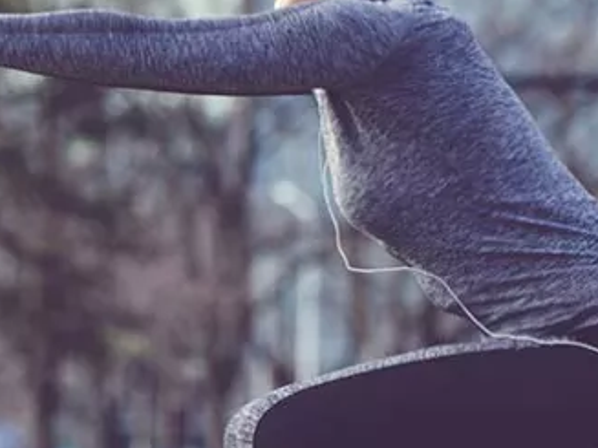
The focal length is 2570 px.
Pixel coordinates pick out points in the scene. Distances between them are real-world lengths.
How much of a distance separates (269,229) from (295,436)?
46.0 m

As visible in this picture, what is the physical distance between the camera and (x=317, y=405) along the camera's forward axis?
11.4ft

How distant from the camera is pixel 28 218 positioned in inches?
1601

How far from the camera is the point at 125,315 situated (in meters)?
40.3

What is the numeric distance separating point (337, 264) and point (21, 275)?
6.04 metres

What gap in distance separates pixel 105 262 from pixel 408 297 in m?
11.0

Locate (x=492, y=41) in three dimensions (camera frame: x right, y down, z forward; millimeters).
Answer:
(3150, -2979, 42026)

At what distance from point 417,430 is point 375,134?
40 centimetres

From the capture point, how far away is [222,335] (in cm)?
4325

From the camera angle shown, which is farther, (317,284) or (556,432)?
(317,284)

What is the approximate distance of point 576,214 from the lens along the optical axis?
11.3 feet

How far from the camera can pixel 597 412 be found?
11.3 feet

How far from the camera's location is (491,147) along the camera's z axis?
135 inches

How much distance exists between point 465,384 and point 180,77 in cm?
55

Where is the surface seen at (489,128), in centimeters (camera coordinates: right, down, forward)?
(25, -13, 345)

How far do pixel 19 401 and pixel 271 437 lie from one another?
7123cm

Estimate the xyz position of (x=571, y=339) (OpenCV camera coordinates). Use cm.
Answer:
(36, 15, 345)

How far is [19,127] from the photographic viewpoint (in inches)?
1358

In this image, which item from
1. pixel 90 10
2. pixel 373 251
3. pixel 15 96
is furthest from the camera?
pixel 373 251

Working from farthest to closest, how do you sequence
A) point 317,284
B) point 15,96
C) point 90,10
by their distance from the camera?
point 317,284, point 15,96, point 90,10

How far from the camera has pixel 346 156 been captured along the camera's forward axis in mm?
3525

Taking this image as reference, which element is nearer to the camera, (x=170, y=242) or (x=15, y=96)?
(x=15, y=96)

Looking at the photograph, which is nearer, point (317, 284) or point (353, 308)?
point (353, 308)
